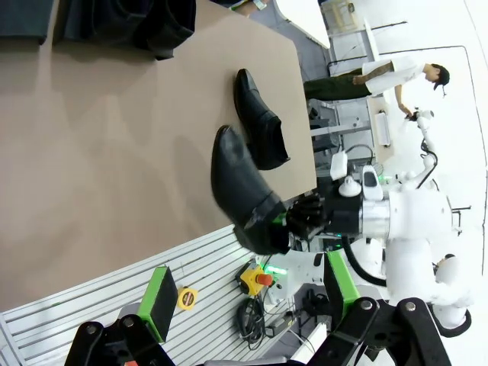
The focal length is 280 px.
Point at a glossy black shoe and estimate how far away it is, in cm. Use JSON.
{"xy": [261, 123], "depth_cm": 66.1}
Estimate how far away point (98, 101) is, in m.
0.407
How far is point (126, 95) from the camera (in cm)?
44.9
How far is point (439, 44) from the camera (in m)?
2.776
